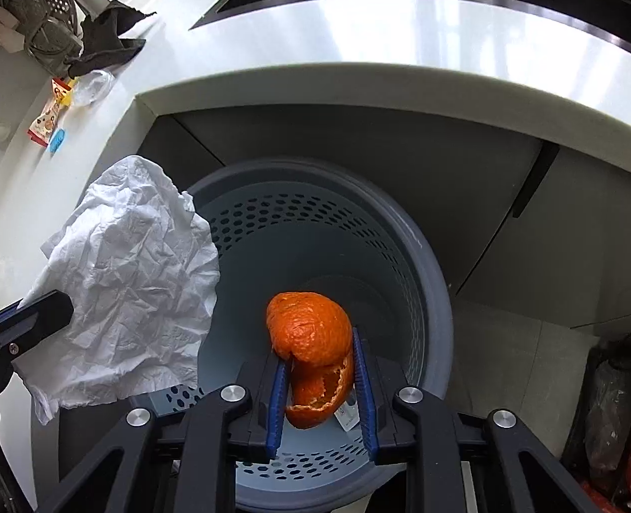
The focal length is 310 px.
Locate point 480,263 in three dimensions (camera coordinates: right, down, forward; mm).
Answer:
(255, 9, 429)

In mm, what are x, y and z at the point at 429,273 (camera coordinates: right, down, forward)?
(65, 10, 168)

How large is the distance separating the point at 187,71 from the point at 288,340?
0.751ft

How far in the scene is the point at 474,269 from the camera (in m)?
0.465

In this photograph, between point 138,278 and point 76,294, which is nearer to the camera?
point 76,294

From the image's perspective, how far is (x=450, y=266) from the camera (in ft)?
1.646

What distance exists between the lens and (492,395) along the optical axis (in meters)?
0.681

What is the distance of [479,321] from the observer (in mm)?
744

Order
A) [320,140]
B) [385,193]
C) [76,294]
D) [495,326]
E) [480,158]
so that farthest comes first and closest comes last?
1. [495,326]
2. [320,140]
3. [480,158]
4. [385,193]
5. [76,294]

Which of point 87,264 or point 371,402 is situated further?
point 87,264

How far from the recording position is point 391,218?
18.2cm

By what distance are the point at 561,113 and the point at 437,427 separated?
16.2 cm

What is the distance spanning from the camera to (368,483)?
144 mm

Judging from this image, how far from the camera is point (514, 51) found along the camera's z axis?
0.384 feet

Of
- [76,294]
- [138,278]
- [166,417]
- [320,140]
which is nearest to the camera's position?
[166,417]

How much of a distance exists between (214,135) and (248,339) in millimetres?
260

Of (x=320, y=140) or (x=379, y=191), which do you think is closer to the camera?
(x=379, y=191)

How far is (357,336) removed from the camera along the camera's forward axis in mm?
104

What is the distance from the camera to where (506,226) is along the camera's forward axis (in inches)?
11.44

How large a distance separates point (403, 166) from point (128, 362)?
263 millimetres

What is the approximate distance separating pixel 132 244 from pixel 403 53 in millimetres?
174

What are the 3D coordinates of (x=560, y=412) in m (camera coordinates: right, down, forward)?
(0.706, 0.444, 0.589)

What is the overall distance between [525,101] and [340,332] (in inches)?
5.84
